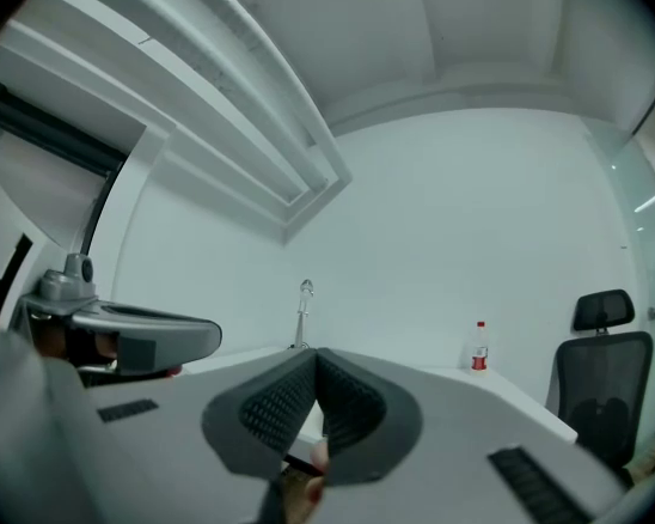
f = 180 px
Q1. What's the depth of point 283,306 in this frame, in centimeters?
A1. 117.3 centimeters

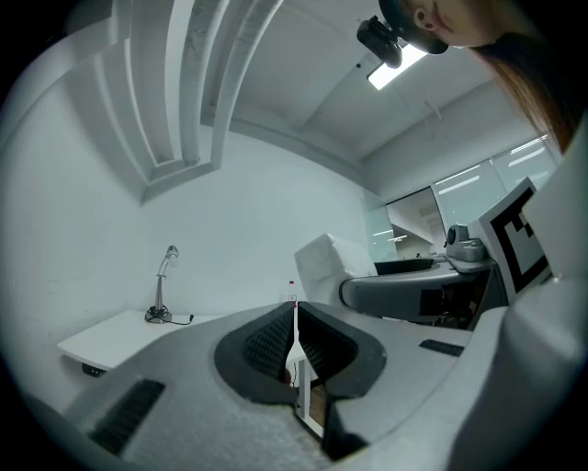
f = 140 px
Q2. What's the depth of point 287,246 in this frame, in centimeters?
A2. 118.2 centimeters

